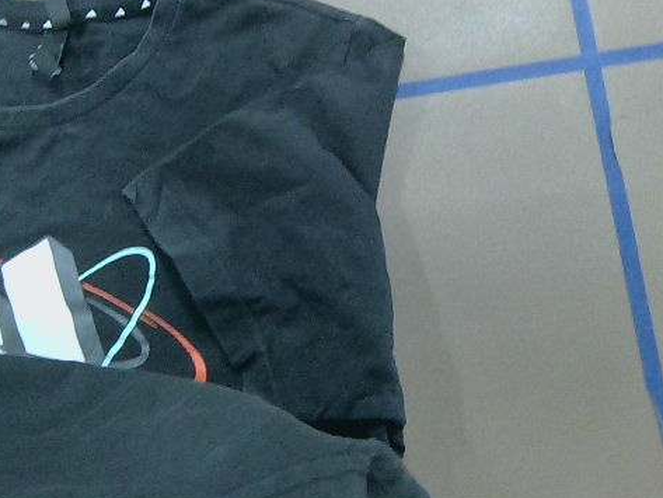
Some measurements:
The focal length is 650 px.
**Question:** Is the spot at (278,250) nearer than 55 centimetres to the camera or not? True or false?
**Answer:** true

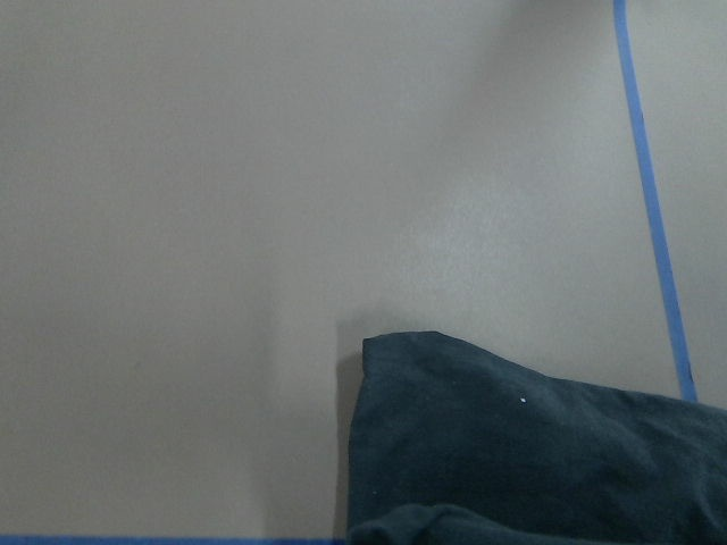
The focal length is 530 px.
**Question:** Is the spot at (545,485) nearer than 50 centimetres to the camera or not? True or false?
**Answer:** true

